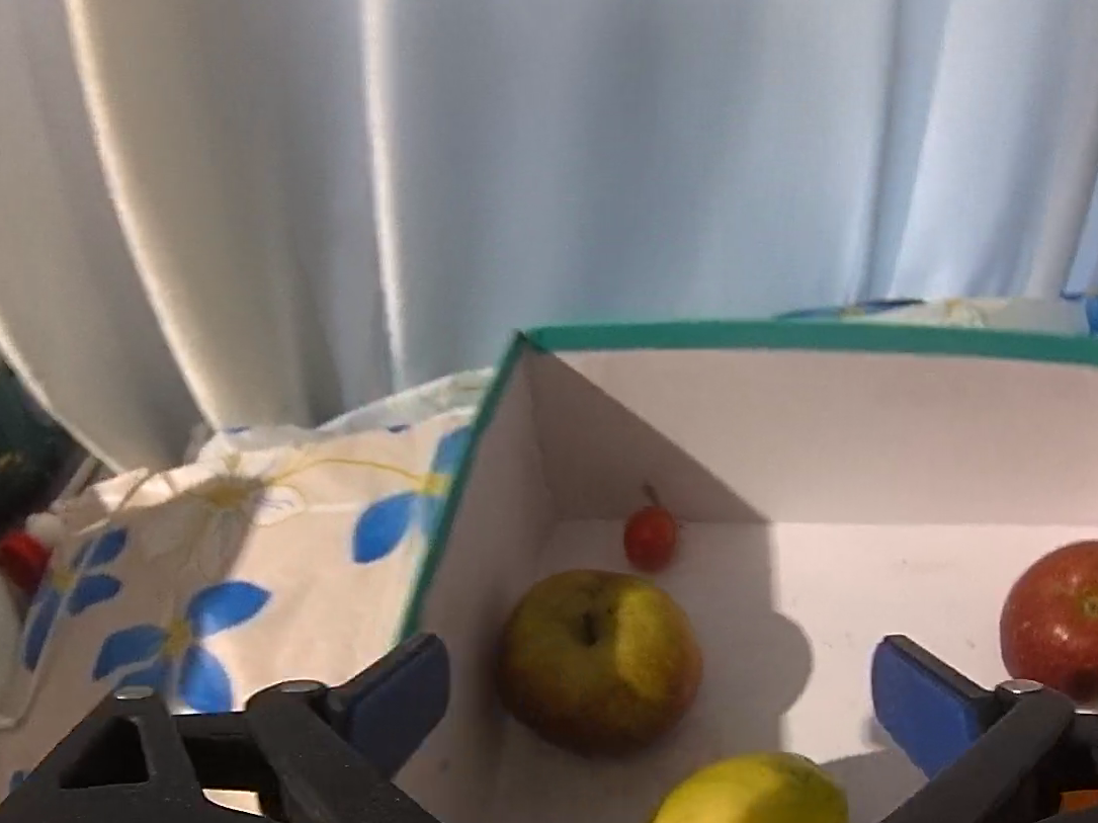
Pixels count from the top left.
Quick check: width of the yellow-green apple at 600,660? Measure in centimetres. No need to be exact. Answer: 7 cm
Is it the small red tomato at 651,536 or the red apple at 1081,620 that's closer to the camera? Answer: The red apple
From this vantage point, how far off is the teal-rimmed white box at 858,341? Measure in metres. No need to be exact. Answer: 0.28 m
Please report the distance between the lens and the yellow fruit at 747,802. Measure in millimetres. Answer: 190 mm
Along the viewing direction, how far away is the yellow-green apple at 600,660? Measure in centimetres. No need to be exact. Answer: 23 cm
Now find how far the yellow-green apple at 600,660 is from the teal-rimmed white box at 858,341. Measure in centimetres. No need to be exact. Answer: 15 cm
